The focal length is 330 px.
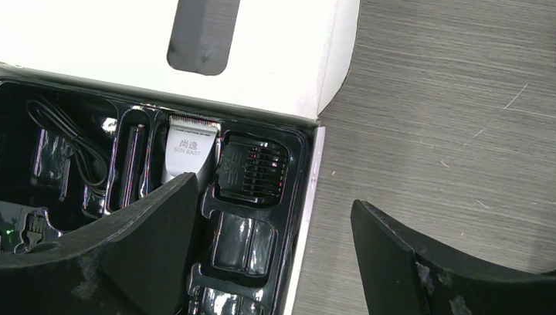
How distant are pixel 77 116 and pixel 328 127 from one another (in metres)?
0.210

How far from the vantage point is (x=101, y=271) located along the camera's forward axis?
71 millimetres

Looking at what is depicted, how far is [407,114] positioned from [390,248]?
0.715 feet

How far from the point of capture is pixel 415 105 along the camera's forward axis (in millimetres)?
290

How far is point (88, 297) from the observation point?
0.217ft

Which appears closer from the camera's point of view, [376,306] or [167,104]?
[376,306]

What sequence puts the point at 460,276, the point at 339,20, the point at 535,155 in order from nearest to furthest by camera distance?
the point at 460,276 < the point at 339,20 < the point at 535,155

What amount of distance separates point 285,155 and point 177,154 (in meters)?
0.083

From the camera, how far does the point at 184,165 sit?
255 mm

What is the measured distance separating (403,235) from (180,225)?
80 millimetres

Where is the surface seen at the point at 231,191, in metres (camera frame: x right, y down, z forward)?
(-0.035, 0.025, 0.252)

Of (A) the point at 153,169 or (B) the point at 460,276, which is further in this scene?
(A) the point at 153,169

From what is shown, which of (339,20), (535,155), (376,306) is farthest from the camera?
(535,155)

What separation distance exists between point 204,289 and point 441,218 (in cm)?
20.9

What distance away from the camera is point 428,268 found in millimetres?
74

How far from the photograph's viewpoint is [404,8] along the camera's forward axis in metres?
0.290

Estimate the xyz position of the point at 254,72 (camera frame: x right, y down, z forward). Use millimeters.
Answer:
(-17, -60, 239)

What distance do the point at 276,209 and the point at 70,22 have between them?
206 millimetres

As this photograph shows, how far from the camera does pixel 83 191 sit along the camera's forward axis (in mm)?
273

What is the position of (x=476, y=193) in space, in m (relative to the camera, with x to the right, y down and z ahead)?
(0.172, 0.031, 0.287)

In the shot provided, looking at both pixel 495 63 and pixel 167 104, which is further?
pixel 495 63

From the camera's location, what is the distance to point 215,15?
0.252 metres

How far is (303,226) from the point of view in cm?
23.9
